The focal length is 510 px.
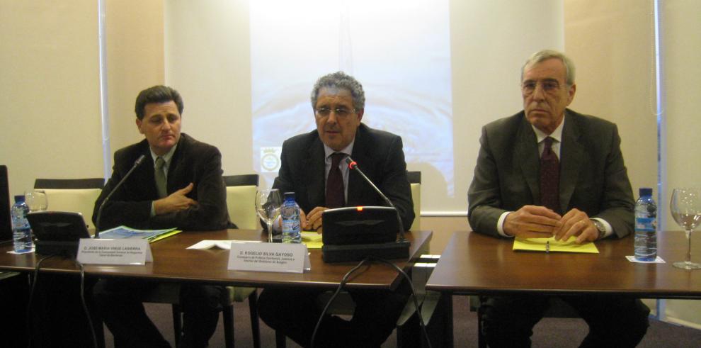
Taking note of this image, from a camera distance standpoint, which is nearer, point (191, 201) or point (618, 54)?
point (191, 201)

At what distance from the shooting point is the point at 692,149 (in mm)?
2877

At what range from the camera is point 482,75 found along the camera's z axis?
12.6 feet

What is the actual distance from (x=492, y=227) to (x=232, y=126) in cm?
295

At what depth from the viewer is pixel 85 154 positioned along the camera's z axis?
4055 mm

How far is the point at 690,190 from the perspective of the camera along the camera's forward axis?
144 centimetres

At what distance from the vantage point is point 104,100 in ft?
13.5

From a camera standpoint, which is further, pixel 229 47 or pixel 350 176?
pixel 229 47

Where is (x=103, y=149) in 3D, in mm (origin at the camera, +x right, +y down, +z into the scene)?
(-1987, -199, 4133)

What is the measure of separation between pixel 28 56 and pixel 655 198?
4.35 m

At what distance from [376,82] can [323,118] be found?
6.13 ft

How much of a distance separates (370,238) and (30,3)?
3534mm

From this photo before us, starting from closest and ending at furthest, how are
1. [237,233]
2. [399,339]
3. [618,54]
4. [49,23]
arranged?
[399,339]
[237,233]
[618,54]
[49,23]

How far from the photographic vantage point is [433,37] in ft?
12.8

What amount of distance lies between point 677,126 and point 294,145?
2.23 meters

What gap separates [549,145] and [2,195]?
219 cm

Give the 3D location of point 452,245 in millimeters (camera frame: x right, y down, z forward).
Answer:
(340, 238, 1711)

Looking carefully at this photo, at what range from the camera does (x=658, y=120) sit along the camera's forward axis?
3.06m

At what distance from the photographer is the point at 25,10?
3709mm

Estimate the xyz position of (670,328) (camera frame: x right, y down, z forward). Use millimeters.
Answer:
(1836, 886, 2955)

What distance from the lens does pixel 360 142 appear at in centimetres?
231

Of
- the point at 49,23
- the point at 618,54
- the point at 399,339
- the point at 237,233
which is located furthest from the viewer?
the point at 49,23

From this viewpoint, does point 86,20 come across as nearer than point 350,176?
No
